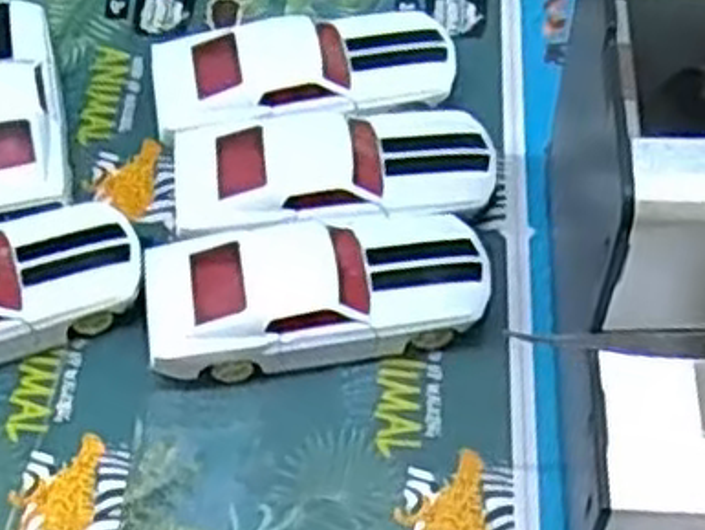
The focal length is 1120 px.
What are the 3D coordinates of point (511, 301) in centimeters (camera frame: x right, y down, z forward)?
(6.3, 1.5, 44.5)

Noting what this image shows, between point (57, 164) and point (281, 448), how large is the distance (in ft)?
0.50

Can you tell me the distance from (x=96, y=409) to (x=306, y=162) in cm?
12.7

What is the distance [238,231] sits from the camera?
1.403 ft

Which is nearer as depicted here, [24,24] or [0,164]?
[0,164]

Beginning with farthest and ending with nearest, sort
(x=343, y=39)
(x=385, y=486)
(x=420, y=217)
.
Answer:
(x=343, y=39) > (x=420, y=217) > (x=385, y=486)

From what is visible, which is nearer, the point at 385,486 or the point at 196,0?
the point at 385,486

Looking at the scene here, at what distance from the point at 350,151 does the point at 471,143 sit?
52 millimetres

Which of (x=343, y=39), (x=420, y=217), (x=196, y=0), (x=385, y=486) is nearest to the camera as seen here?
(x=385, y=486)

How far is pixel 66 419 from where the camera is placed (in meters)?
0.42

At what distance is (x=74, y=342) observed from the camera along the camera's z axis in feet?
1.43

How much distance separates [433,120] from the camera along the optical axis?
46.7 cm

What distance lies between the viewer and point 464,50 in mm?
519

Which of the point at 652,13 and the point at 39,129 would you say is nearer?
the point at 652,13

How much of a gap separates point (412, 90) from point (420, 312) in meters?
0.11

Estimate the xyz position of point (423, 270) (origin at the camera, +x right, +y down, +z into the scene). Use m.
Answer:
(0.027, 0.002, 0.428)

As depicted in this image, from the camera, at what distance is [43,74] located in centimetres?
48.1

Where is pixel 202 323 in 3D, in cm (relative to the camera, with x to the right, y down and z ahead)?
(-5.5, 2.1, 40.8)

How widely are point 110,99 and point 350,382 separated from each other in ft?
0.60

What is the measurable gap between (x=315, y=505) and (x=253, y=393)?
0.170ft

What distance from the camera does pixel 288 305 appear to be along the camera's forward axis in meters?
0.41

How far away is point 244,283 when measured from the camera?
41.2cm

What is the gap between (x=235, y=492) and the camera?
0.40m
